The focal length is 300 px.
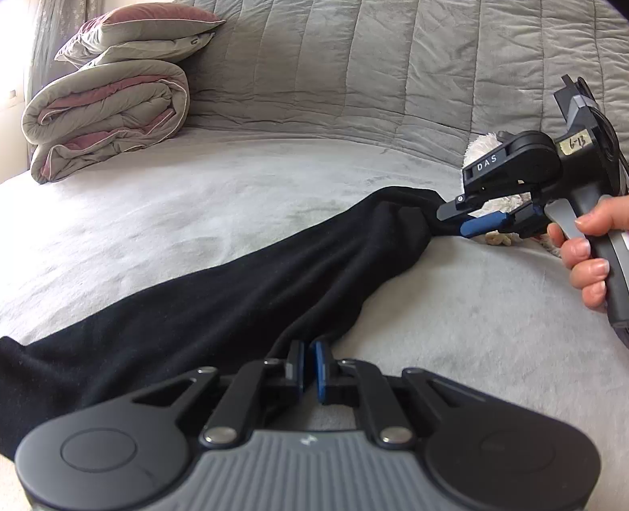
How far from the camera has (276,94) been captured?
68.8 centimetres

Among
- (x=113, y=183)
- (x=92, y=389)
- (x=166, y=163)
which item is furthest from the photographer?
(x=166, y=163)

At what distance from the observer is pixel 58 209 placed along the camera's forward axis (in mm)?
343

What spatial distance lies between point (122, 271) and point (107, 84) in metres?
0.692

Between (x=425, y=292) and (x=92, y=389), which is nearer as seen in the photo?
(x=92, y=389)

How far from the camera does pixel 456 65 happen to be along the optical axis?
450 millimetres

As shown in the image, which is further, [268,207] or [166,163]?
[166,163]

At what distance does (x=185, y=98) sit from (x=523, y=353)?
91.3cm

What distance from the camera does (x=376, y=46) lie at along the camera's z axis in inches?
20.57

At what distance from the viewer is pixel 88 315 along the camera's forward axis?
0.550ft

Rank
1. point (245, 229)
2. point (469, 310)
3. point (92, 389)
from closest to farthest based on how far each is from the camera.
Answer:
1. point (92, 389)
2. point (469, 310)
3. point (245, 229)

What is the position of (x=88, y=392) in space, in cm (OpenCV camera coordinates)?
(-11.8, 6.9, 11.1)

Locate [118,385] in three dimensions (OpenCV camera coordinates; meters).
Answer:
(-0.100, 0.064, 0.118)

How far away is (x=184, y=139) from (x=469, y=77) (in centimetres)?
67.1

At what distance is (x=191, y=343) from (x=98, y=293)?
0.111 meters

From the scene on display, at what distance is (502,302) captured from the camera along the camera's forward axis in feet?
0.664

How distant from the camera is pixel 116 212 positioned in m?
0.315

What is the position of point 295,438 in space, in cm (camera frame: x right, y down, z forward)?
(-0.4, 4.1, 5.8)

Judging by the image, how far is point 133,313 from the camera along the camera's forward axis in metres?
0.160

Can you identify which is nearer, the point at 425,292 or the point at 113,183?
the point at 425,292

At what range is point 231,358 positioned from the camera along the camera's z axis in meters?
0.145

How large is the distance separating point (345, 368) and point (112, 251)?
0.251 meters

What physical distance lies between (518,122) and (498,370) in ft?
1.625
